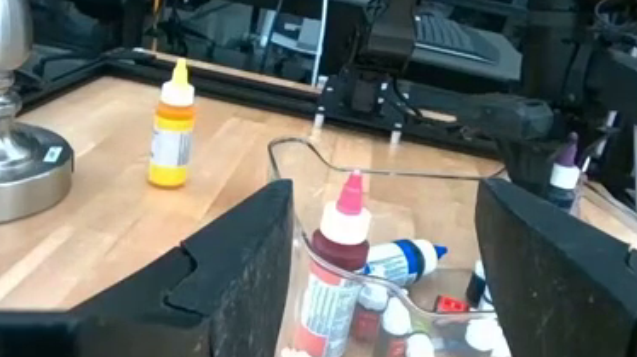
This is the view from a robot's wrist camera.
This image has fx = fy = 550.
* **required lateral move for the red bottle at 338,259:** left
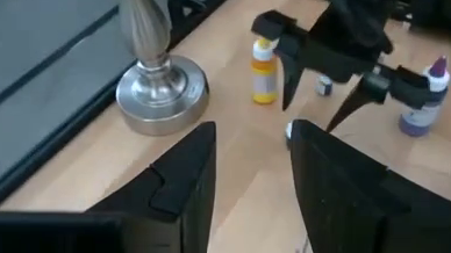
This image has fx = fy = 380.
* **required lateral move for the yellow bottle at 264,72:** right
